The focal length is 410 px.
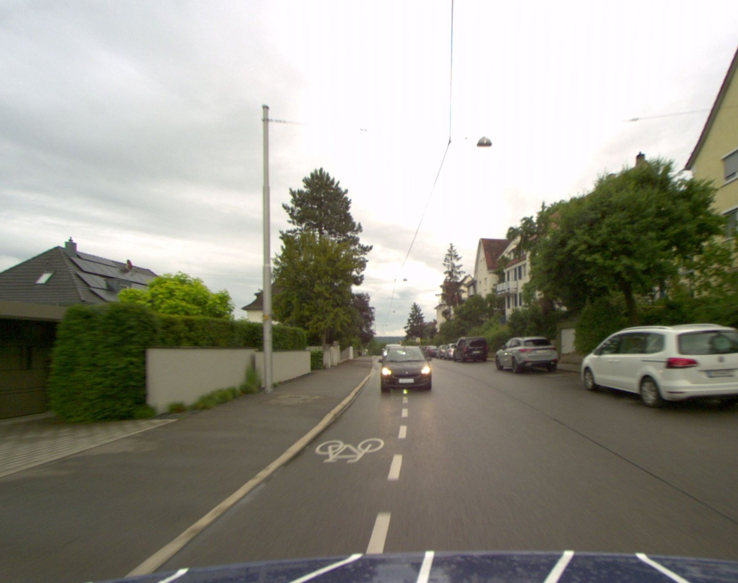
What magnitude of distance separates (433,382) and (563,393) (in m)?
5.93

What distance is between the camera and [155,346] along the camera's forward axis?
31.5 feet

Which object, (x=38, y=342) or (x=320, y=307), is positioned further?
(x=320, y=307)

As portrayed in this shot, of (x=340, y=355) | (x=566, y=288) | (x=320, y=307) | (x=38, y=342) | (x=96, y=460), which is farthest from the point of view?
(x=320, y=307)

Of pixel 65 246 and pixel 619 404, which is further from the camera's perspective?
pixel 65 246

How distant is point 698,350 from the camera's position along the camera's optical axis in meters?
7.76

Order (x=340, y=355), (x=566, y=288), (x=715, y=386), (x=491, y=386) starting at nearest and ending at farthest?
(x=715, y=386) < (x=491, y=386) < (x=566, y=288) < (x=340, y=355)

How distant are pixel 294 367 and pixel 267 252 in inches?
269

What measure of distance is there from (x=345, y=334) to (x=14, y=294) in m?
22.0

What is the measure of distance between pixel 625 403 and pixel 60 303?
109 ft

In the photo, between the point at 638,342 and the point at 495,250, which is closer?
the point at 638,342

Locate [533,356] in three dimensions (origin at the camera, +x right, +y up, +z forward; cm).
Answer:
(722, -280, 1678)

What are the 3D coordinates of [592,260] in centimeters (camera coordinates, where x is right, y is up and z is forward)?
(873, 122, 1513)

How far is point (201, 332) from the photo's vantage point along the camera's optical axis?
12.0 meters

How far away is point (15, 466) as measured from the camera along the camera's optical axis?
599 centimetres

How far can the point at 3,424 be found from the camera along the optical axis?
1010 cm

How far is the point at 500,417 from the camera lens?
801cm

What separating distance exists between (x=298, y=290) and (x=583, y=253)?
23209 mm

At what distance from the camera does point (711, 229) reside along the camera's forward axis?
50.7 feet

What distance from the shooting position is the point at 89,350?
885 centimetres

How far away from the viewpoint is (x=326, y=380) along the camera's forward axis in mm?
17315

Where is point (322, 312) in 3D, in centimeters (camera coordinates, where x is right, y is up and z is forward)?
(-313, -163, 3088)

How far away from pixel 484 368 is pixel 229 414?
15333 millimetres
